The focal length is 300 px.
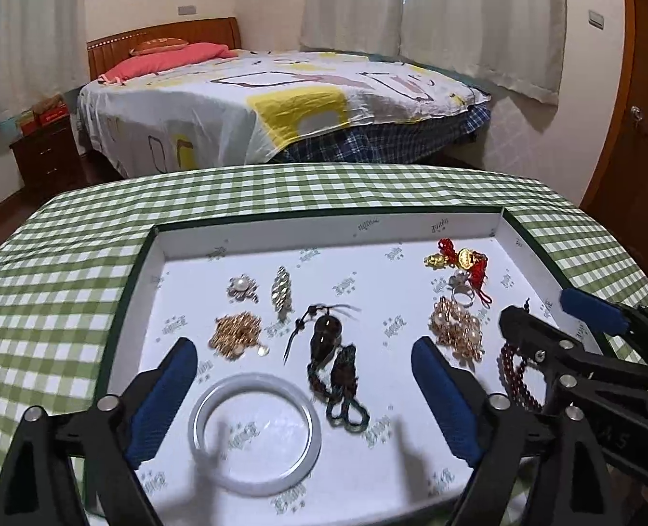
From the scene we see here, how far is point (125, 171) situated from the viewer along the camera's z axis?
0.960 m

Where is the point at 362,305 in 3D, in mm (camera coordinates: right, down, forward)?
(27, 30, 206)

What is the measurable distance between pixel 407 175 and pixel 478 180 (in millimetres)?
134

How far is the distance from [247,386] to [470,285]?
18.5 cm

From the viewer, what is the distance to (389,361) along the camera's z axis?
0.173m

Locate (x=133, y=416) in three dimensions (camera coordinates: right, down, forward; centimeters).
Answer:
(-5.2, 4.3, 6.2)

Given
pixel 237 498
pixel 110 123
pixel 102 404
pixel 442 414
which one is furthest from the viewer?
pixel 110 123

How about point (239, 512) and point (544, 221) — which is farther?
point (544, 221)

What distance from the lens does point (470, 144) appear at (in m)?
1.454

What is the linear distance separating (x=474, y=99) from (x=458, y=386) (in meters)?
1.483

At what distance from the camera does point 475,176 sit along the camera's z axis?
1.439 ft

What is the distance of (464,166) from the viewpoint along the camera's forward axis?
154.2 cm

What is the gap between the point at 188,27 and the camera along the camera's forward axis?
167.0 cm

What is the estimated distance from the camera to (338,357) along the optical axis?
0.556 ft

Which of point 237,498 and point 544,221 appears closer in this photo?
point 237,498

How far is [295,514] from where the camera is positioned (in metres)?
0.103

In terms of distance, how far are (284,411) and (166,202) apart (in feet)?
0.987

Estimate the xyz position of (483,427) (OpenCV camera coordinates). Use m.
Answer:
(0.045, 0.045, 0.064)

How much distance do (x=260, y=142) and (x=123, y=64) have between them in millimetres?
1901

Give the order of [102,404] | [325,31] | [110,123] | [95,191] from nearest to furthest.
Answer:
1. [102,404]
2. [95,191]
3. [110,123]
4. [325,31]

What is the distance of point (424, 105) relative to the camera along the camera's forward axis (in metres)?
0.785

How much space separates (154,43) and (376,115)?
1854 millimetres

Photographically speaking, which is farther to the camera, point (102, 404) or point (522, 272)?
point (522, 272)
